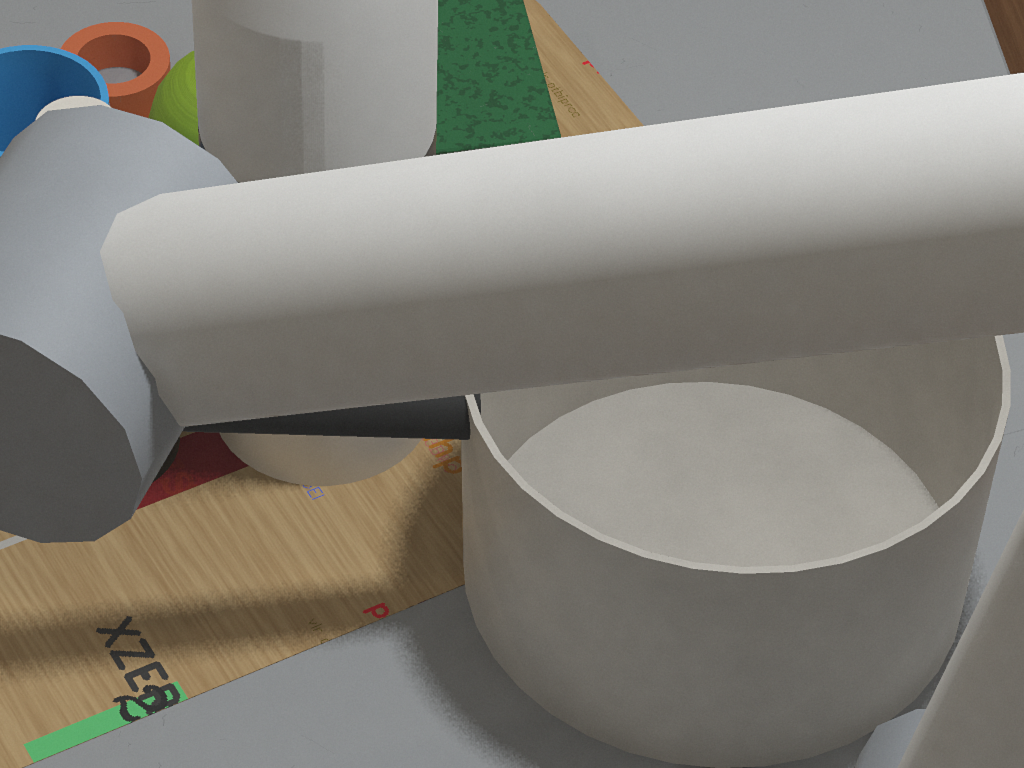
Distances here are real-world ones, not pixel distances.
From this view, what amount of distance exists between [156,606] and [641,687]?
19.8 centimetres

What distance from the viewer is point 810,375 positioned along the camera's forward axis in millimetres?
1386

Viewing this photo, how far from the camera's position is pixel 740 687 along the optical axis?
1.238 metres

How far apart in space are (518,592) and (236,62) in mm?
217

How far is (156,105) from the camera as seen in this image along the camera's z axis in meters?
1.436

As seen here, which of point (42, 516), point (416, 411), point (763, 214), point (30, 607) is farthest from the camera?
point (30, 607)

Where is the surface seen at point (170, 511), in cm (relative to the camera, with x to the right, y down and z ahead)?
(-13.3, 5.0, 135.3)

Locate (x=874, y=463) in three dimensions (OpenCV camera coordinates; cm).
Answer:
(14.4, 3.2, 137.5)

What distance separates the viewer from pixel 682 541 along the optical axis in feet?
4.411

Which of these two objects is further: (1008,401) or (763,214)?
(1008,401)

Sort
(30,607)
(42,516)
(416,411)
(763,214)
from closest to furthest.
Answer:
1. (763,214)
2. (42,516)
3. (416,411)
4. (30,607)

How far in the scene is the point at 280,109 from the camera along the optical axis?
122.0cm

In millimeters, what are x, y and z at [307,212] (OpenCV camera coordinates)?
(-54, -45, 915)

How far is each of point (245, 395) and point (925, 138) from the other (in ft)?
0.659

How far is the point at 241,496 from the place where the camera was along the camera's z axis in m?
1.359

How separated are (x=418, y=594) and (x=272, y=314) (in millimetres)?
428

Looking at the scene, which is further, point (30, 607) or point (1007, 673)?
point (30, 607)

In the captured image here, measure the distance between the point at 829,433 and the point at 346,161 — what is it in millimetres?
257

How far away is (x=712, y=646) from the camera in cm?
122.1

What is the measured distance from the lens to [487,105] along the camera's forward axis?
1474 mm

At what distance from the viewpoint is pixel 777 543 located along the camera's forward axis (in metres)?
1.345

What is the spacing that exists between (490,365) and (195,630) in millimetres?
436

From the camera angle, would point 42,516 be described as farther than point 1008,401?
No
